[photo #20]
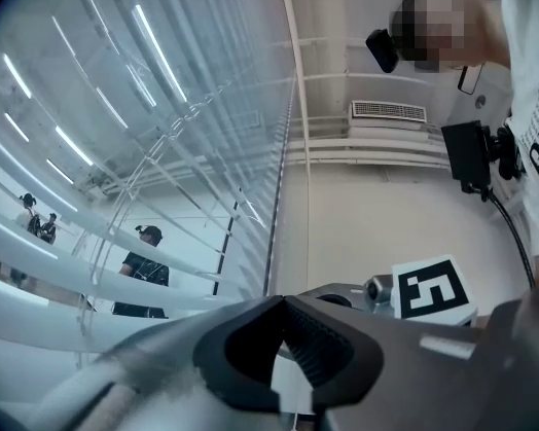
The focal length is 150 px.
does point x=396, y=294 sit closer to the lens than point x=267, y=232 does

yes

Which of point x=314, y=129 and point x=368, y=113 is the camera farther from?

point x=314, y=129

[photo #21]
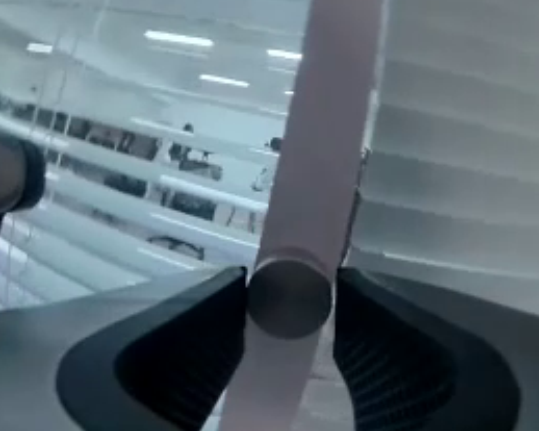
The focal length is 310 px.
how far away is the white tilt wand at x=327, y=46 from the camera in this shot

0.11 meters

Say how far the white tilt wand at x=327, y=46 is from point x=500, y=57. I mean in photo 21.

0.11 meters

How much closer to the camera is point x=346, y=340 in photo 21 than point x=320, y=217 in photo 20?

1.39 meters

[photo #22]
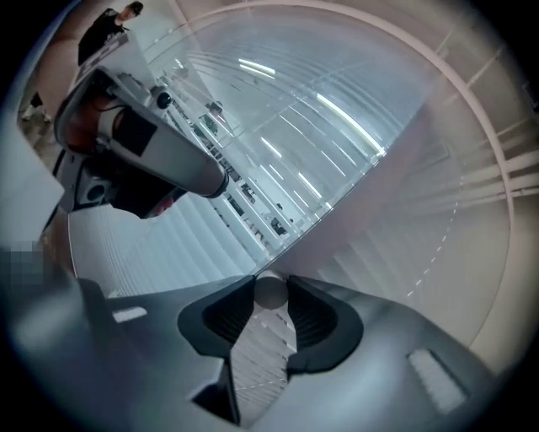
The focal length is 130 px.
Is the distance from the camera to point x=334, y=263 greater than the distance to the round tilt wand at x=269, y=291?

yes

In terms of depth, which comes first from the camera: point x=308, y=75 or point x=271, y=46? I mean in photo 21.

point x=308, y=75

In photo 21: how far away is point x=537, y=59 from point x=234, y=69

0.18 meters

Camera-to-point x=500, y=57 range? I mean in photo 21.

0.13 meters

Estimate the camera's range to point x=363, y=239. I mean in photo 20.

1.33 meters

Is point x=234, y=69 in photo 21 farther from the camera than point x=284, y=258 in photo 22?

yes

